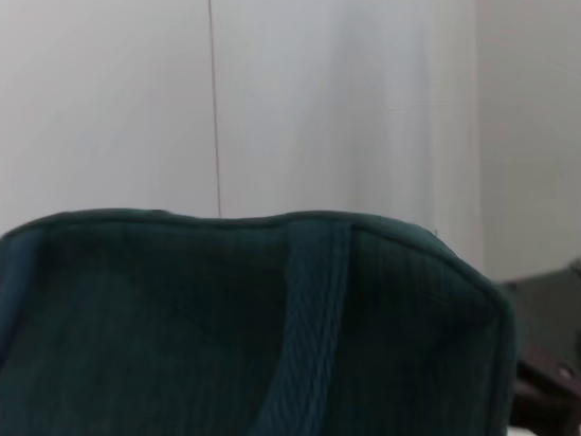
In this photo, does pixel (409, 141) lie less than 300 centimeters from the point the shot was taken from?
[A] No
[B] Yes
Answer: B
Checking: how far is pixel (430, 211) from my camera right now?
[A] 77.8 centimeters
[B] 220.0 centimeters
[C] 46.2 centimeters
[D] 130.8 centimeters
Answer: D
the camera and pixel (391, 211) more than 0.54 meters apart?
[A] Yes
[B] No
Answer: A
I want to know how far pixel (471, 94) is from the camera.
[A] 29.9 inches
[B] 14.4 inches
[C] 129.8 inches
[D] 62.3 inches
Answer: D
